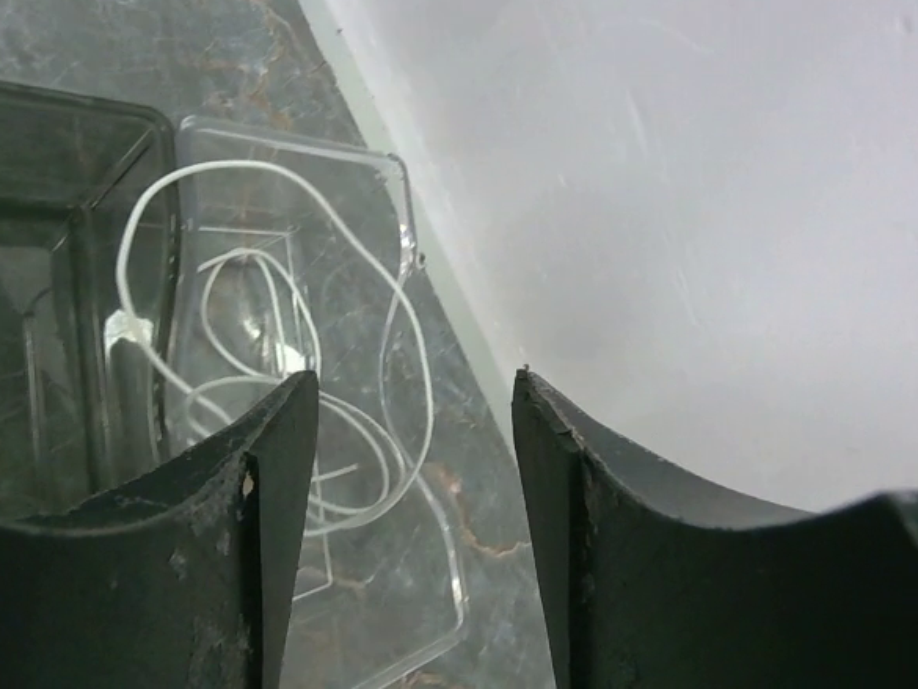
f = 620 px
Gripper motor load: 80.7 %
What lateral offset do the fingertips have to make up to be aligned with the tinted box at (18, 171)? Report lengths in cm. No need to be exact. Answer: 11 left
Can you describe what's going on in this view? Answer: Two dark gripper fingers reach in from the bottom of the view, above a dark grey, marbled surface. A clear plastic container with a loosely coiled white cable sits beside a darker tinted container on the left. A plain pale surface fills the right side.
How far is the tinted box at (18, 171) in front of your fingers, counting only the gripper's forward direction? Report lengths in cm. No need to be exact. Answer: 6
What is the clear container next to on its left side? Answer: It is next to a dark, tinted see-through container.
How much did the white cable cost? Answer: The photo doesn't show what the cable cost, so I can't tell.
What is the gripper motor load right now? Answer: The gripper motor load is 80.7 %.
